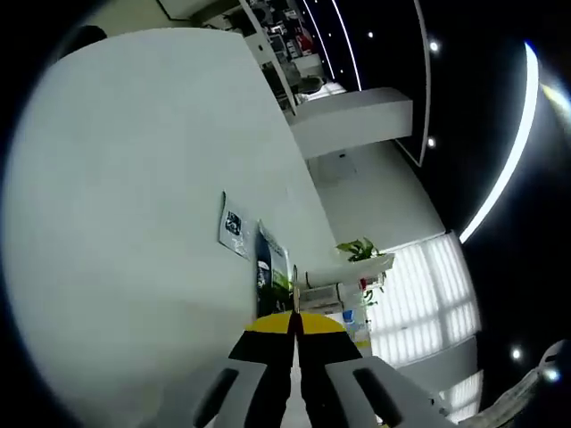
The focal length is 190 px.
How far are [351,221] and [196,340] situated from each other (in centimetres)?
285.6

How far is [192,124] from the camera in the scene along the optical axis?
0.159 m

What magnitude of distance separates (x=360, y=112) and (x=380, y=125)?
1.303 ft

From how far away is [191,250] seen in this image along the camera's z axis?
0.132 metres

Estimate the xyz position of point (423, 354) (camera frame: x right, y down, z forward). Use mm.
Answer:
(1702, 1689, 1591)

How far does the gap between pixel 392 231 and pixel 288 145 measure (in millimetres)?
2384

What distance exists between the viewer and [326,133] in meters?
2.429

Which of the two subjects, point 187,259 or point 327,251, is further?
point 327,251

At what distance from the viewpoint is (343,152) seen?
342.8 centimetres

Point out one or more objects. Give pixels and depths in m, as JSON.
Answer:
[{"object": "small white card", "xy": [234, 226], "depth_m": 0.202}, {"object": "packet", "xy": [272, 267], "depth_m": 0.260}]

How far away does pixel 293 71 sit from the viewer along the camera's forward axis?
230.5 cm

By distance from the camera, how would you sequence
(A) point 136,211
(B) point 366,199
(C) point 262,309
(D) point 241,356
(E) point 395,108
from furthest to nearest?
(B) point 366,199 → (E) point 395,108 → (C) point 262,309 → (A) point 136,211 → (D) point 241,356

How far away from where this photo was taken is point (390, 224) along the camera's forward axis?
2584 mm

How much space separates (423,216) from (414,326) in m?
1.661

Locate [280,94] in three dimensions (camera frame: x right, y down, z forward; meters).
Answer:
(-0.201, -2.004, 2.354)

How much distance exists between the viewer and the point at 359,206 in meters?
2.858

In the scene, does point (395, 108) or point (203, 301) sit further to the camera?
point (395, 108)

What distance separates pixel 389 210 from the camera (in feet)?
8.769
